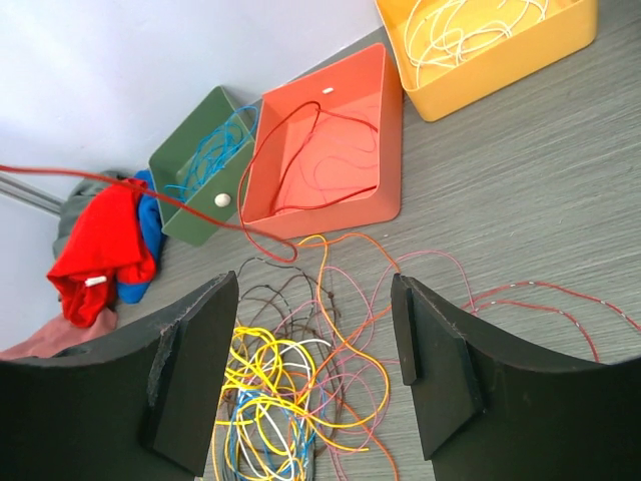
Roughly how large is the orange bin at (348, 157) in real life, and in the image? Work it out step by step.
Physical size ~ 20.6 cm
Opposite edges: (321, 231), (324, 68)
Size in pixels = sqrt((324 - 321)**2 + (231 - 68)**2) = 163 px
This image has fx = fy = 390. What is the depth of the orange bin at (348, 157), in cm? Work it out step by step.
Depth = focal length * physical size / size in pixels = 390 * 20.6 / 163 = 49.3 cm
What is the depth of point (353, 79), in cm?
49.2
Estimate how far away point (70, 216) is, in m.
0.761
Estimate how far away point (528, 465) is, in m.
0.062
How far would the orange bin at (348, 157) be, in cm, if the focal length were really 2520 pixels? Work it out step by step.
Depth = focal length * physical size / size in pixels = 2520 * 20.6 / 163 = 318.5 cm
